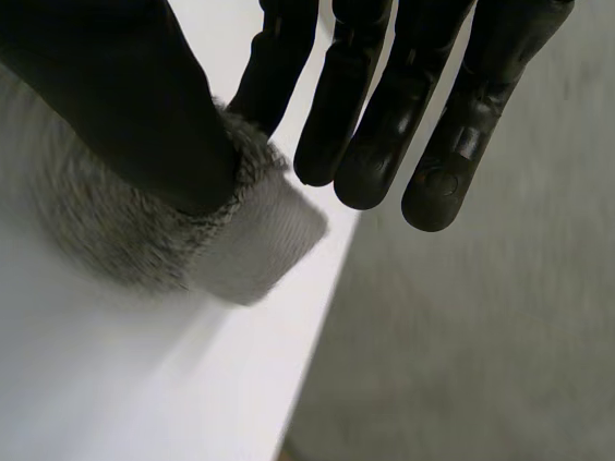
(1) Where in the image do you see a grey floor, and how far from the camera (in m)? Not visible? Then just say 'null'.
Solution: (499, 341), 0.813m
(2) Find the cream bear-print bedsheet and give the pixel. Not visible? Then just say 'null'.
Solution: null
